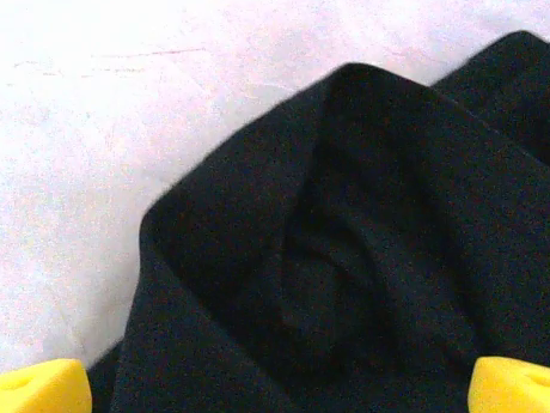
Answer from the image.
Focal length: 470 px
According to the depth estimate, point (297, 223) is 159 mm from the camera.
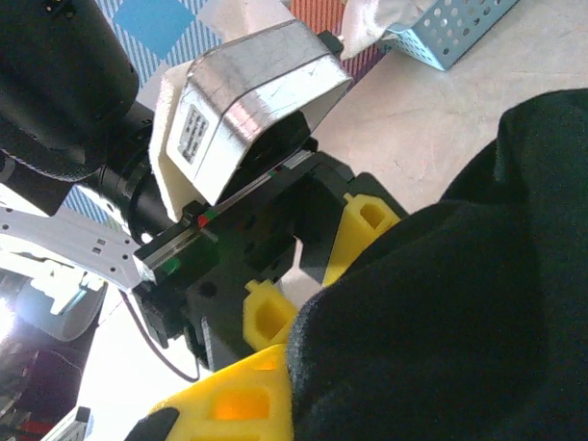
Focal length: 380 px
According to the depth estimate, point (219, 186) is 109 mm from the camera.
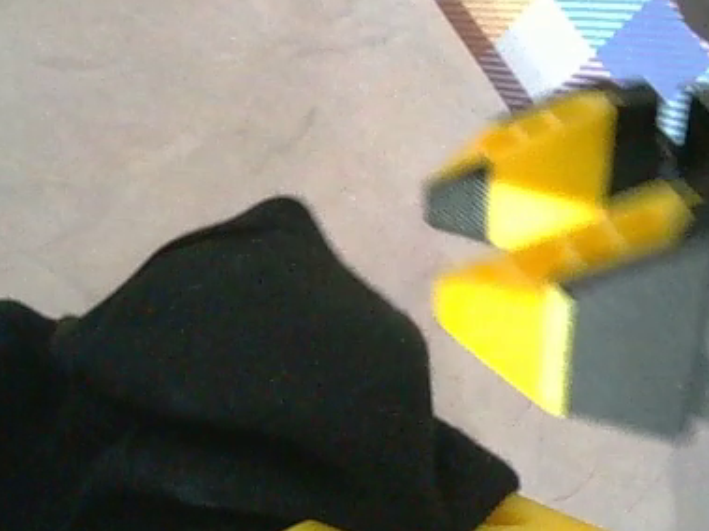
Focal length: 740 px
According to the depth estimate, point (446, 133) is 648 mm from the camera.
